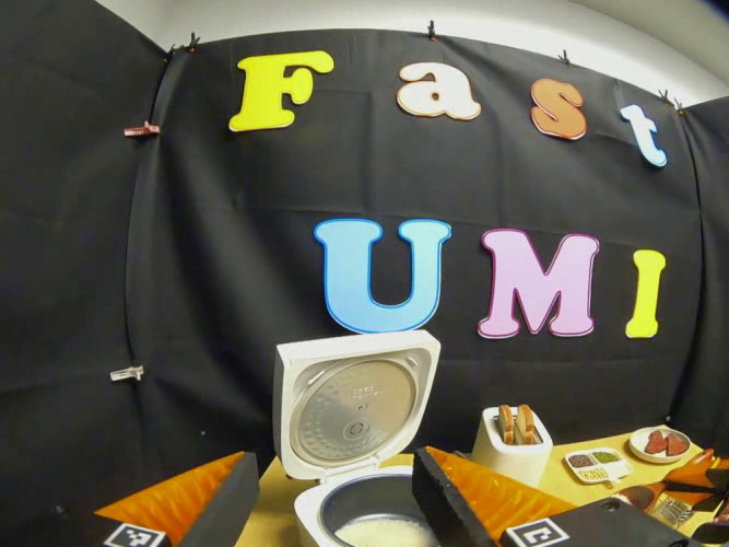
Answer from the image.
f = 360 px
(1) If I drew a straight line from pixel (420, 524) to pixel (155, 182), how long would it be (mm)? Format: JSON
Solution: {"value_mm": 1087}
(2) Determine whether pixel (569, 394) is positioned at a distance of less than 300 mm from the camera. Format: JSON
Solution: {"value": false}
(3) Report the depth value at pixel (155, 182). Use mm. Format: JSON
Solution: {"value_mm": 813}
